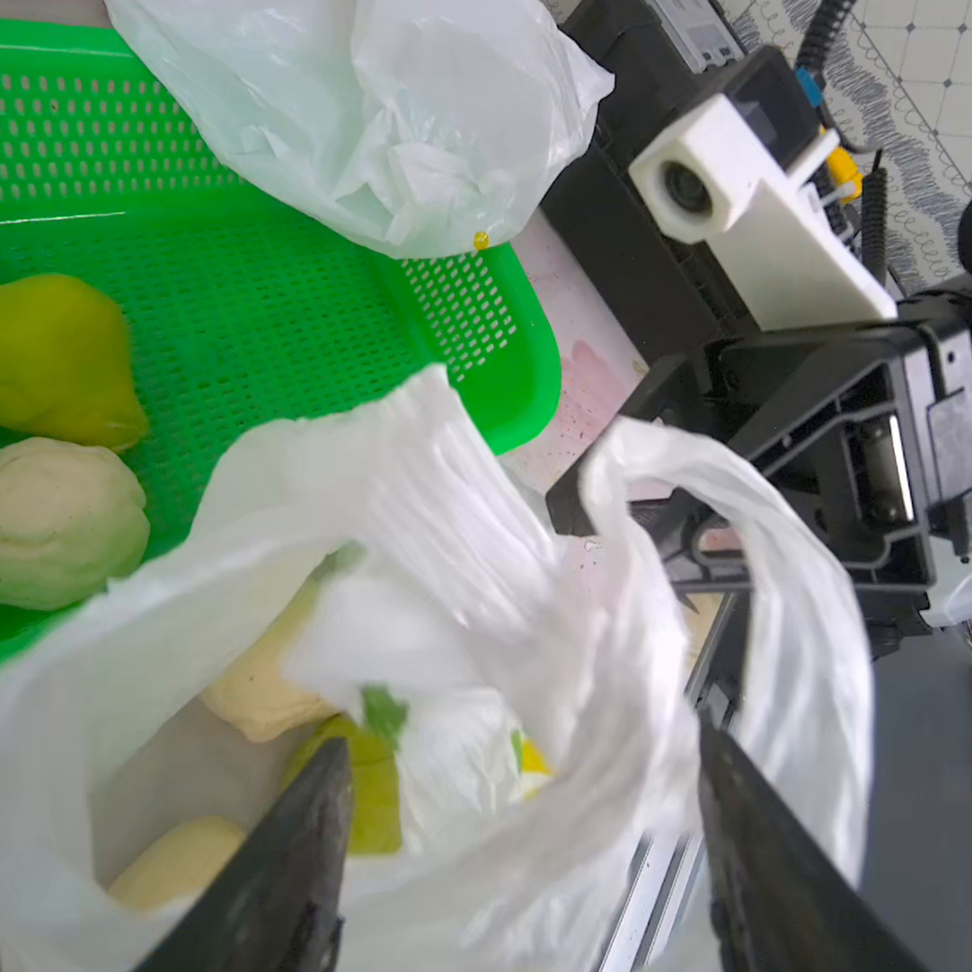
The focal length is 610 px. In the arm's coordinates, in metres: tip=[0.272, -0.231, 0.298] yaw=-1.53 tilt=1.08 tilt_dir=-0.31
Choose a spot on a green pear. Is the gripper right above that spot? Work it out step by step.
Green pear: pixel (371, 787)
Spot straight below the gripper: (225, 783)
Gap right in the image ≈ 0.050 m
Gap up in the image ≈ -0.001 m
Image right, in the arm's axes = (cos(yaw), sin(yaw)) = (cos(-1.53), sin(-1.53)) = (0.041, -0.999)
Image up, in the arm's axes = (-sin(yaw), cos(yaw)) = (0.999, 0.041)
Move = gap right × image right + gap up × image up = 0.050 × (0.041, -0.999) + (-0.001) × (0.999, 0.041) = (0.001, -0.050) m
New position = tip + move = (0.272, -0.231) + (0.001, -0.050) = (0.273, -0.281) m
Distance to move = √(0.001² + (-0.050)²) = 0.050 m
Lined up (within 0.02 m)? 0.050 ≥ 0.02, so no
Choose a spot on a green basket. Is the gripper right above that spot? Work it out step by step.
Green basket: pixel (235, 277)
Spot straight below the gripper: (225, 783)
Gap right in the image ≈ -0.057 m
Gap up in the image ≈ 0.274 m
Image right, in the arm's axes = (cos(yaw), sin(yaw)) = (cos(-1.53), sin(-1.53)) = (0.041, -0.999)
Image up, in the arm's axes = (-sin(yaw), cos(yaw)) = (0.999, 0.041)
Move = gap right × image right + gap up × image up = -0.057 × (0.041, -0.999) + 0.274 × (0.999, 0.041) = (0.271, 0.068) m
New position = tip + move = (0.272, -0.231) + (0.271, 0.068) = (0.543, -0.163) m
Distance to move = √(0.271² + 0.068²) = 0.279 m
Lined up (within 0.02 m)? 0.279 ≥ 0.02, so no
